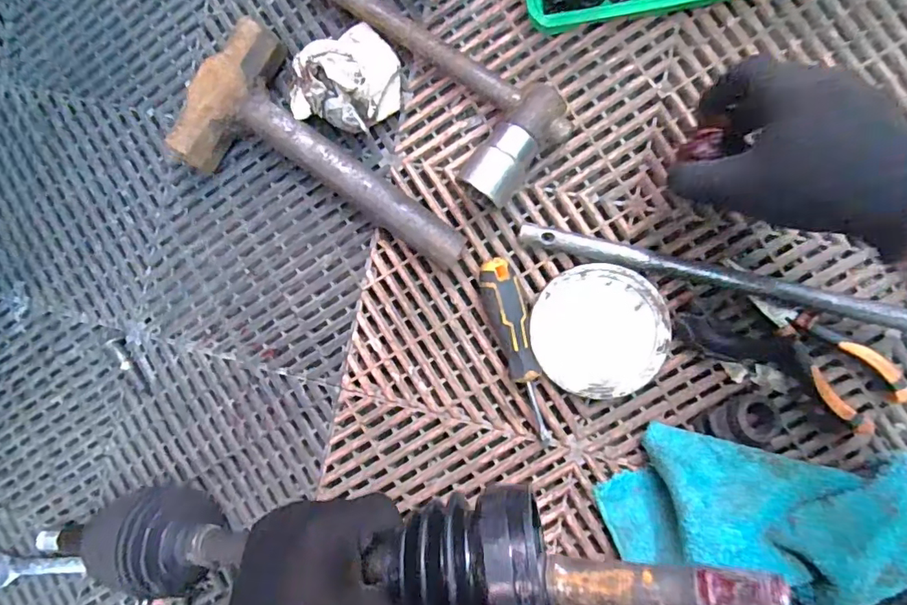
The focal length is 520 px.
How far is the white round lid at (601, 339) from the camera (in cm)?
41.0
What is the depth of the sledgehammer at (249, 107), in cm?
42.7
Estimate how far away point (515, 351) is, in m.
0.393
